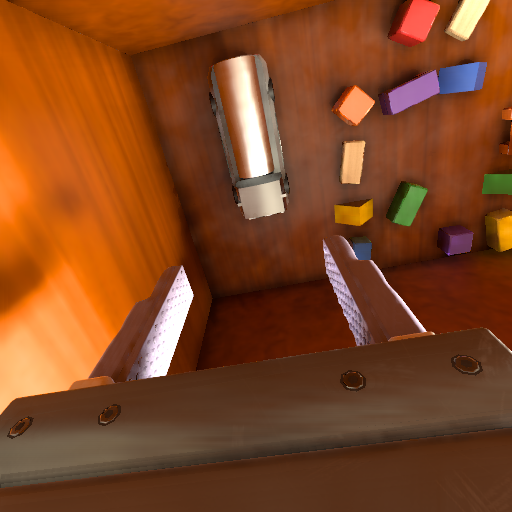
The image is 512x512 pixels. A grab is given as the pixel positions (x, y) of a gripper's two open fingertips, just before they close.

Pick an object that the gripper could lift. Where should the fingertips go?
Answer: [[332, 162], [369, 161]]

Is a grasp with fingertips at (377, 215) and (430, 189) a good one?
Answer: Yes

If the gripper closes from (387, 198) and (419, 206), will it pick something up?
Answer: Yes

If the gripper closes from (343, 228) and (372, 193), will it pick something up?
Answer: No

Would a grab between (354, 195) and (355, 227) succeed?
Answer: Yes

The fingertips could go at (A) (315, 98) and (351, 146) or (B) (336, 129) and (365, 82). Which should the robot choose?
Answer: B

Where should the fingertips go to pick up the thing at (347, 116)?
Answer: [[333, 92], [366, 119]]

